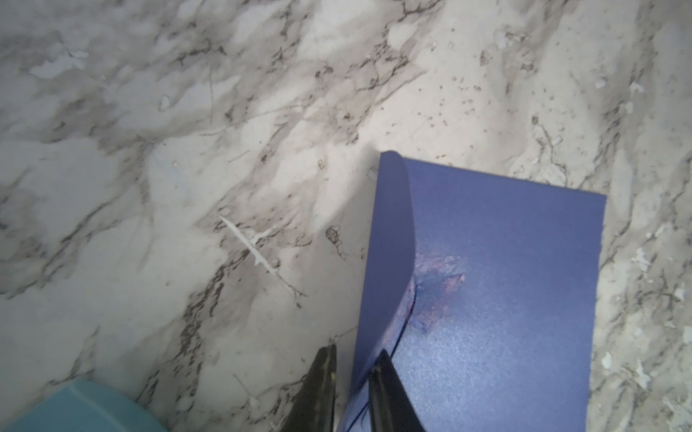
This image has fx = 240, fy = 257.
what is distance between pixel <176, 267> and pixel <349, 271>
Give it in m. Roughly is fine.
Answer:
0.07 m.
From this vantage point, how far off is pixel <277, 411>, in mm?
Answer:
98 mm.
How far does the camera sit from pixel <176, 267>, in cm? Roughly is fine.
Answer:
10 cm.
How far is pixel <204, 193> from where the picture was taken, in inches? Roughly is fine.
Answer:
4 in.
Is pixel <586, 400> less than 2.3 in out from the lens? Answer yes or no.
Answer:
No.
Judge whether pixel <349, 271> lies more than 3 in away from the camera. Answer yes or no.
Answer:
Yes.
